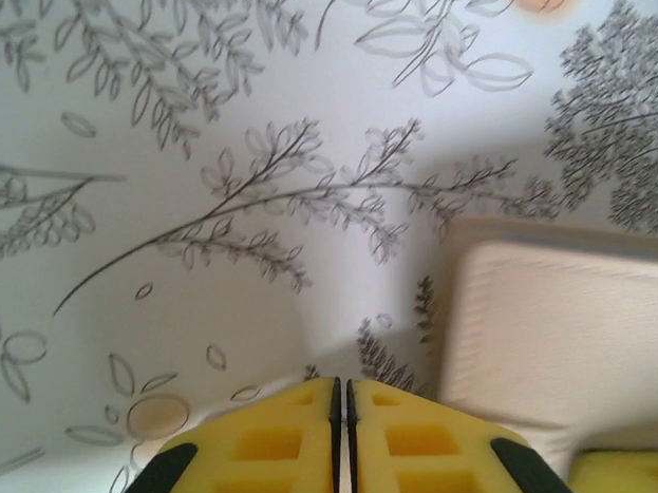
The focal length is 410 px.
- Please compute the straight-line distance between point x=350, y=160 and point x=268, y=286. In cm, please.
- 3.5cm
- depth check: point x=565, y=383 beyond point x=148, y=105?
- yes
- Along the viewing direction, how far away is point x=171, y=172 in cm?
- 8.3cm
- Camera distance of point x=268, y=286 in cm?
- 9.5cm
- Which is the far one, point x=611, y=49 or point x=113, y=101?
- point x=611, y=49
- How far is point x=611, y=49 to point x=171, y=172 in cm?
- 12.4cm
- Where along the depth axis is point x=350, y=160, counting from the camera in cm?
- 9.5cm
